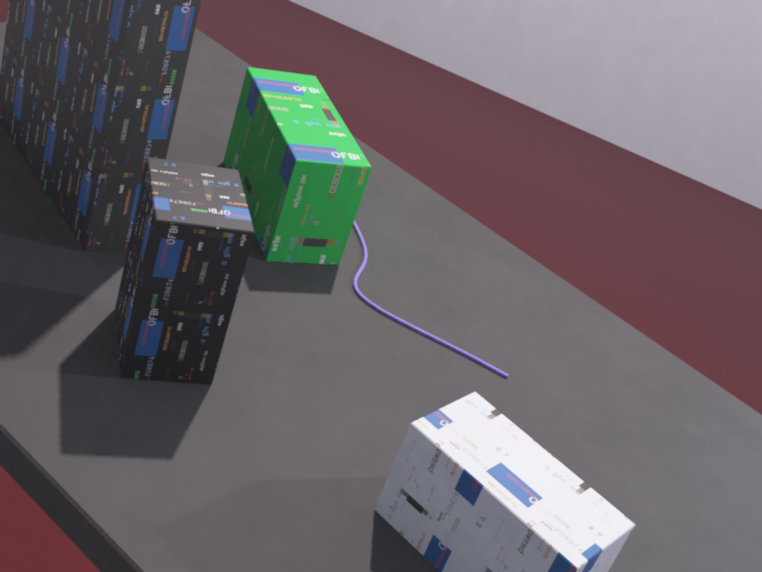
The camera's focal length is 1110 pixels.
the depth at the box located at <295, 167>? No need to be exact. 34 in.
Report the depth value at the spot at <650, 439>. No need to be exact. 34 in.
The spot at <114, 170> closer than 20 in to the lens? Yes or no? No.
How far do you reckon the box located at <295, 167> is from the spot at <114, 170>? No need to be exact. 5 in.
